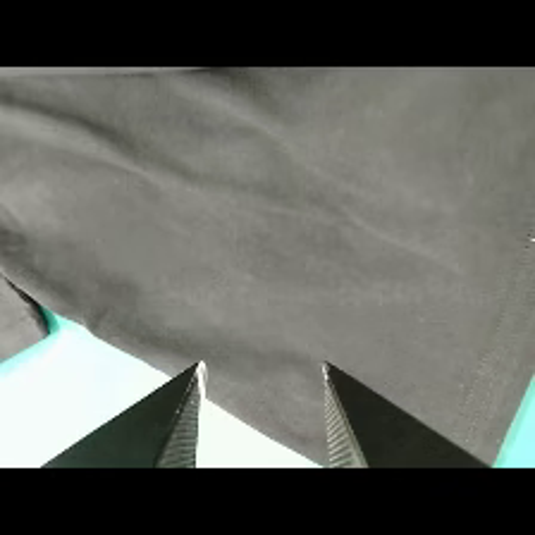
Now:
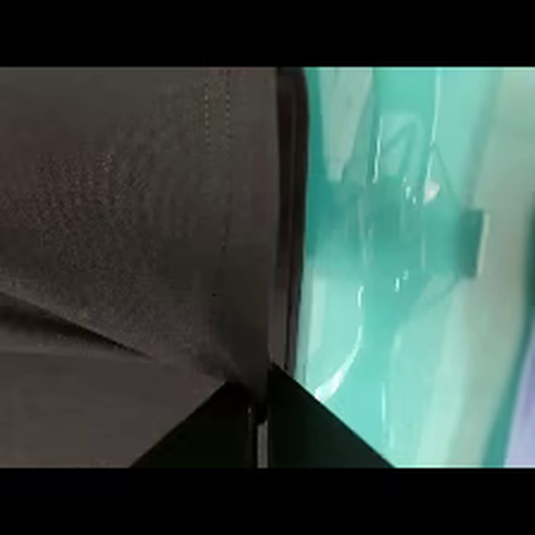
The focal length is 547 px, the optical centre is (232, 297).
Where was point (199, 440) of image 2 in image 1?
on the gripper
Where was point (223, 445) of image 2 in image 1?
on the gripper
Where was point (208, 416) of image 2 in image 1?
on the gripper
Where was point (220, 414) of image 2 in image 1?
on the gripper
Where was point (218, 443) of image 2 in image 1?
on the gripper
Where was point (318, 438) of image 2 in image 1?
on the gripper
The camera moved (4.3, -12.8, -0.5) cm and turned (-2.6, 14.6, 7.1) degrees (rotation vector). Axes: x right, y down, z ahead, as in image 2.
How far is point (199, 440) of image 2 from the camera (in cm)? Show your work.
In image 1: it moves with the camera, so can't triangulate
Depth by eye ≈ 11.4 cm
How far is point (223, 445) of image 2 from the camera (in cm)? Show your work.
In image 1: it moves with the camera, so can't triangulate
Depth by eye ≈ 11.2 cm
